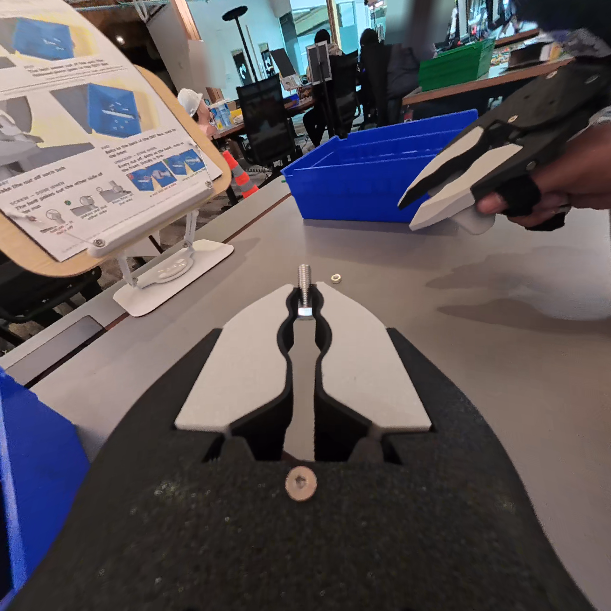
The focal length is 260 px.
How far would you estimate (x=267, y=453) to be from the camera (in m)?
0.210

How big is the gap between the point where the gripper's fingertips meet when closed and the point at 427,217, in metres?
0.161

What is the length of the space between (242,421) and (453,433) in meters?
0.052

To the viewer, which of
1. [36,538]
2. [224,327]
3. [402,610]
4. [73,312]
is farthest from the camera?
[73,312]

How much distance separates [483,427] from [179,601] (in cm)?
6.8

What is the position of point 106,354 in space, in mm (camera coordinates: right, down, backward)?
(-295, 73, -380)

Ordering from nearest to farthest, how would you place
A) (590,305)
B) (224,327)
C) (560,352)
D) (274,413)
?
1. (274,413)
2. (224,327)
3. (560,352)
4. (590,305)

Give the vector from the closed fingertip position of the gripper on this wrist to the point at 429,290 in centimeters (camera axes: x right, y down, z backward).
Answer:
(14.5, -0.8, -15.5)

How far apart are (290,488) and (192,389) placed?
3.8 cm

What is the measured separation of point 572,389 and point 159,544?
0.264 meters

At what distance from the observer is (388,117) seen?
74.66 inches

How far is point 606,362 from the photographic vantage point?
0.194 m

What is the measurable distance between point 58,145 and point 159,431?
47.1cm

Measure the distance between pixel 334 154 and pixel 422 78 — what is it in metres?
1.299

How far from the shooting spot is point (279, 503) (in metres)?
0.046

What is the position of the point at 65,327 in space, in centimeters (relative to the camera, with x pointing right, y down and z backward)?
(-45.2, 4.1, -48.3)

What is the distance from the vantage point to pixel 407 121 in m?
1.780

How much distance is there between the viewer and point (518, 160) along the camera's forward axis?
0.611ft

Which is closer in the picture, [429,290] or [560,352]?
[560,352]

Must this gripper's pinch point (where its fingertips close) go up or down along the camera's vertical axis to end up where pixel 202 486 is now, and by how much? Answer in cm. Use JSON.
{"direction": "down", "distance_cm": 4.4}

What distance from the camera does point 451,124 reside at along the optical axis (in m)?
0.457

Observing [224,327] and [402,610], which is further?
[224,327]

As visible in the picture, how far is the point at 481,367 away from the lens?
216mm

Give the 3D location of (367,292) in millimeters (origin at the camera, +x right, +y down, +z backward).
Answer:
(79, -17, -326)

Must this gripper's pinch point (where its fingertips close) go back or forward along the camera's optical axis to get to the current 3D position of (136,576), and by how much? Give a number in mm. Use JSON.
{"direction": "back", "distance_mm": 105}

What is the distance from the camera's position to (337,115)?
3213 mm
